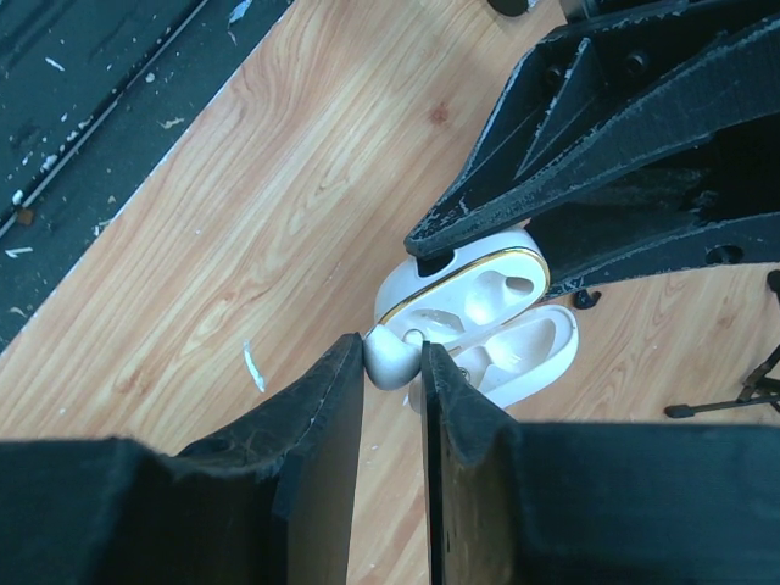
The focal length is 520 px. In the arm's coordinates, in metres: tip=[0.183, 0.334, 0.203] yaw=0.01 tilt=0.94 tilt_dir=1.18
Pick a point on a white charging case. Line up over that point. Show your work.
White charging case: at (455, 307)
Where the gripper would land: (391, 352)
Offset right in the image ≈ 0.014 m
Offset up in the image ≈ 0.013 m
Image right, in the arm's axes = (cos(yaw), sin(yaw)) = (cos(0.01), sin(0.01)) = (1.000, 0.010)
Image up, in the arm's axes = (-sin(yaw), cos(yaw)) = (-0.010, 1.000)
Move = offset right * image right + offset up * image up = 0.014 * (1.000, 0.010) + 0.013 * (-0.010, 1.000) = (0.014, 0.013) m
New position = tip + move = (0.183, 0.334) + (0.014, 0.013) = (0.197, 0.347) m
Length of the move = sqrt(0.014^2 + 0.013^2) = 0.019 m
Lined up before the move (within 0.02 m)? 0.019 < 0.02, so yes
